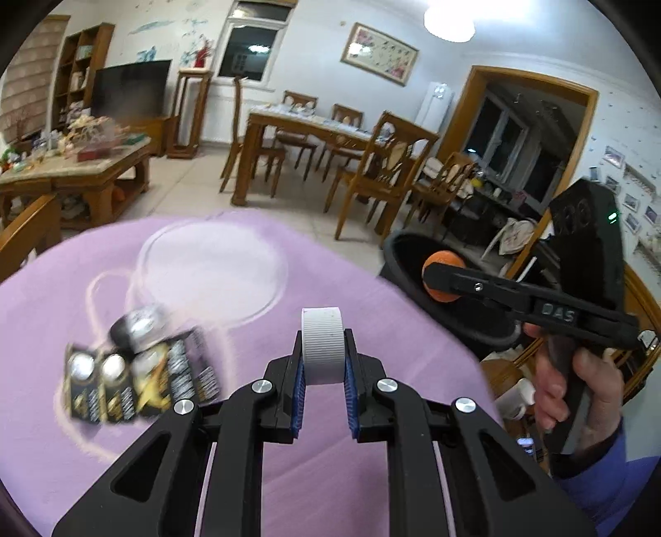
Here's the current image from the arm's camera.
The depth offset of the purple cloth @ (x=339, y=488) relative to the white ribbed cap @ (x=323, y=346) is 2 centimetres.
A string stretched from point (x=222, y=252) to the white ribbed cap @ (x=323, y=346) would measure 20 centimetres.
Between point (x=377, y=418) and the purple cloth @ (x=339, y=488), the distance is 11 centimetres.
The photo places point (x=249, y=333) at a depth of 20 centimetres.
